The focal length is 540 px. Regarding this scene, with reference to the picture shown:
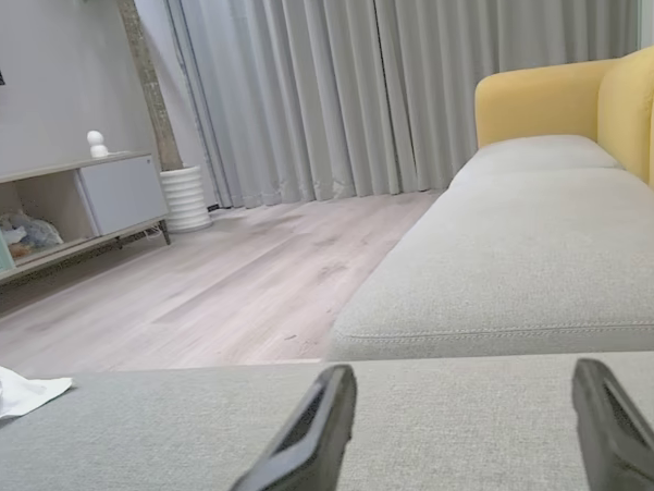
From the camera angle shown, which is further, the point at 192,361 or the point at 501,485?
the point at 192,361

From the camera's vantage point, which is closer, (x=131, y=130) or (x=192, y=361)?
(x=192, y=361)

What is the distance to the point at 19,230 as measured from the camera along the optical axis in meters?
2.711

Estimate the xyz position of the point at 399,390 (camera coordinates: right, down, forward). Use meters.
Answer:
(0.053, 0.109, 0.399)

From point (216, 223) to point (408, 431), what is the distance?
3.551 m

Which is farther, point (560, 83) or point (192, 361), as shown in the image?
point (560, 83)

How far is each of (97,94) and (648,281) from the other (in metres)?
3.435

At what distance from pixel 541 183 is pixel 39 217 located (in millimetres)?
2491

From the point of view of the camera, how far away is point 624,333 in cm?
52.4

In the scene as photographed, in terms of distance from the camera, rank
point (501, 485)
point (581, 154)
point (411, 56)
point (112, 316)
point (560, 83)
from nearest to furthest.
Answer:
point (501, 485) < point (581, 154) < point (112, 316) < point (560, 83) < point (411, 56)

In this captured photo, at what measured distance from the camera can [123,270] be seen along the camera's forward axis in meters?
2.854

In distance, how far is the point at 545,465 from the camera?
0.874 ft

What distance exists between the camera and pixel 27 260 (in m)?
2.539

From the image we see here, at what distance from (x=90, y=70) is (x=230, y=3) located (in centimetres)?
104.3

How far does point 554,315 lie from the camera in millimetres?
566

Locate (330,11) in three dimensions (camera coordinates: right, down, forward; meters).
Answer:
(0.050, -1.467, 3.776)

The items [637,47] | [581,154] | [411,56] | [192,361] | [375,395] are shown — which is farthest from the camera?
[411,56]

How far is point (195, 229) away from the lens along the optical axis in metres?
3.661

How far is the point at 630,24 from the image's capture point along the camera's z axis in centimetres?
316.3

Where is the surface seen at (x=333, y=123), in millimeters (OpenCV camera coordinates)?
(66, -817, 3948)

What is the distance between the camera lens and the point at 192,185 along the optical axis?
360.5 centimetres

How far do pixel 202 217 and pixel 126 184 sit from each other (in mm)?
667

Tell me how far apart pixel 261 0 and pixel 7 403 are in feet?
12.438
